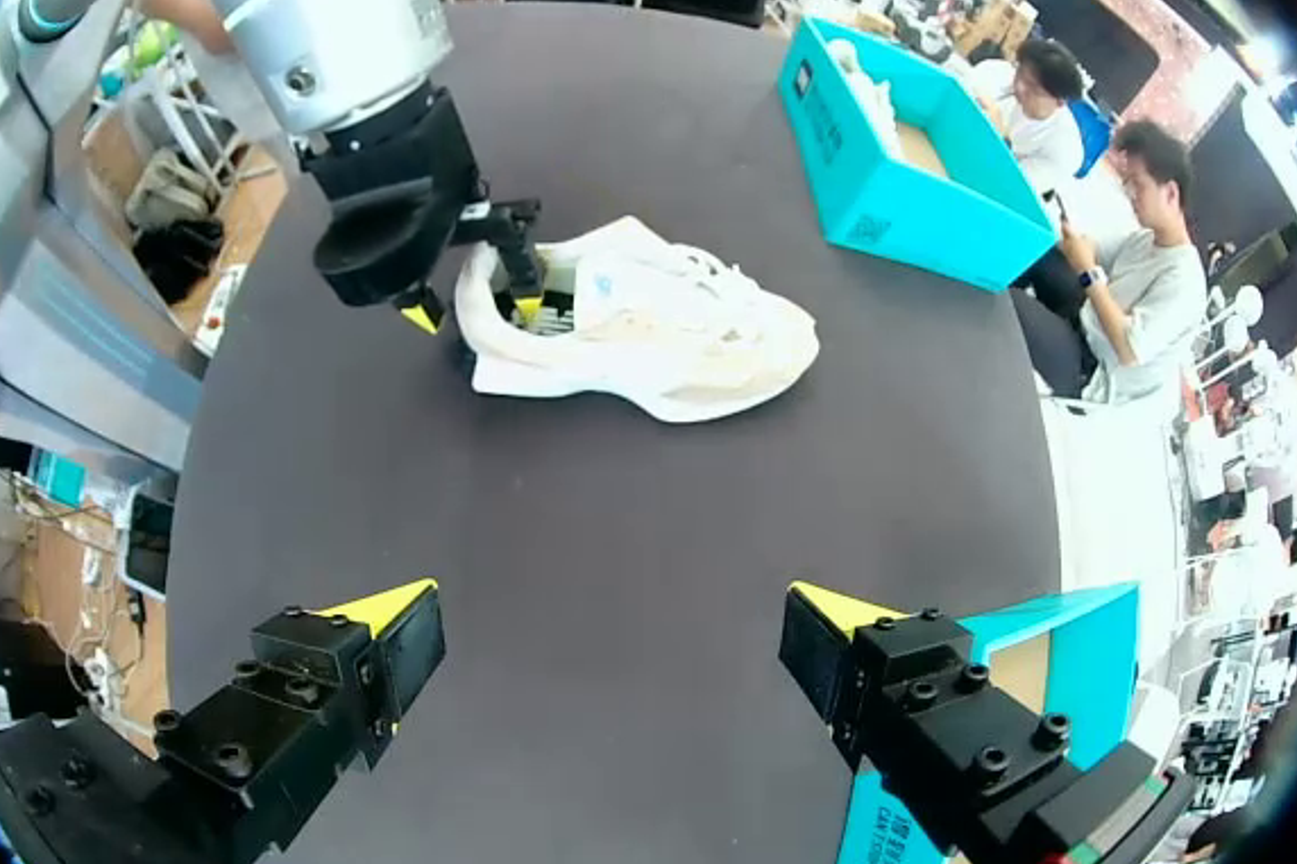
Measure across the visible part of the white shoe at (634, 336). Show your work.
True size: about 12.5 cm
Opposite edges: (625, 397), (651, 231)
Apparent size = sqrt((651 - 625)^2 + (397 - 231)^2) = 168 px
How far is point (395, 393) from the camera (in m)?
0.370
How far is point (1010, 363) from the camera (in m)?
0.456
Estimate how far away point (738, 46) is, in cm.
62.9
